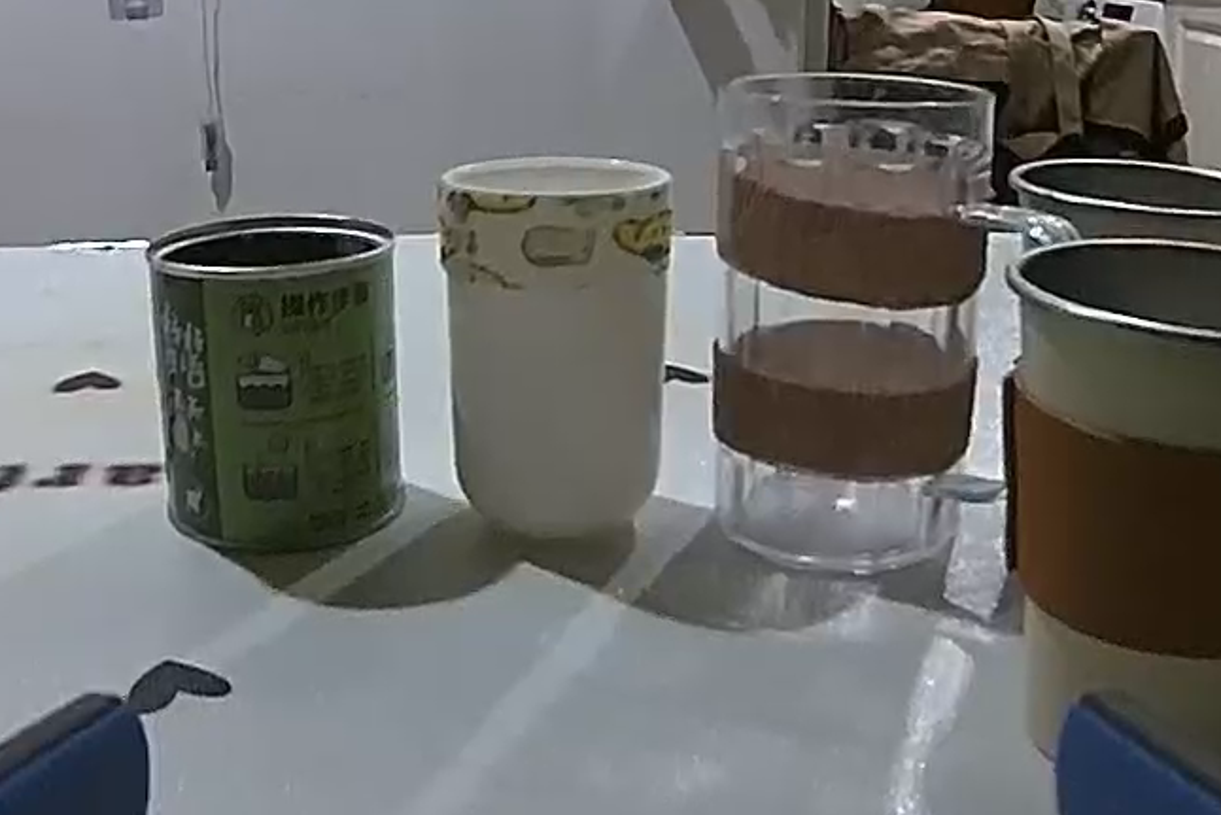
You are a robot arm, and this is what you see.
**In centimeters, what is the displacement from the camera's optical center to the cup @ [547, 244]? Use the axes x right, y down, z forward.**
[-1.7, -2.9, 36.0]

